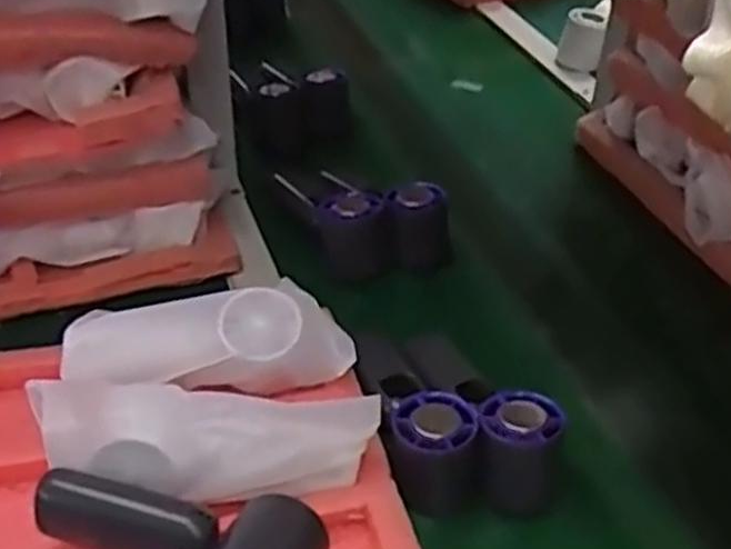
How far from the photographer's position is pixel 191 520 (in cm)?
45.9

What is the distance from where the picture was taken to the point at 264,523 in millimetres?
460

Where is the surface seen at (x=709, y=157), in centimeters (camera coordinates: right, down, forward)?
(30.1, -10.2, 77.3)

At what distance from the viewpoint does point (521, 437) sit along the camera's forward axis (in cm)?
53.3

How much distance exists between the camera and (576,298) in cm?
102.7

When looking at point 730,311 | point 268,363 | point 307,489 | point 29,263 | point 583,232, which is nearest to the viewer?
point 307,489

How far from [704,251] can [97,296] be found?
50.6 cm

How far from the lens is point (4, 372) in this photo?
23.32 inches

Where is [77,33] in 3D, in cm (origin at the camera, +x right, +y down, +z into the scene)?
(-19.4, -16.1, 59.5)

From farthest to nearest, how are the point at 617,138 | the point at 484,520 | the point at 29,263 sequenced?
the point at 617,138, the point at 29,263, the point at 484,520

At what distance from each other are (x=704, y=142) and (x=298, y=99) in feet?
1.336

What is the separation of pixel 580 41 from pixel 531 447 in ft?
2.192

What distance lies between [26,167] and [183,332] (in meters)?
0.182

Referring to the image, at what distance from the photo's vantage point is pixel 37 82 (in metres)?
0.620

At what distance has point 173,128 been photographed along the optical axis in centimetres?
65.2

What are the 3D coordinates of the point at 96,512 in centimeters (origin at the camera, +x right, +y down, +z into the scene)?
(-14.4, 12.7, 46.6)

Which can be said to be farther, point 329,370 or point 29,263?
point 29,263

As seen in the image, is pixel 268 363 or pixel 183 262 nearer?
pixel 268 363

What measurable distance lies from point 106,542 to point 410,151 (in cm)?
106.9

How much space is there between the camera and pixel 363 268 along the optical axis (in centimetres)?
72.9

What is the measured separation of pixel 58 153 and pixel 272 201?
388 mm

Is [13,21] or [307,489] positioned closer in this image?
[307,489]

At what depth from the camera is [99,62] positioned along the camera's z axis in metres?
0.623
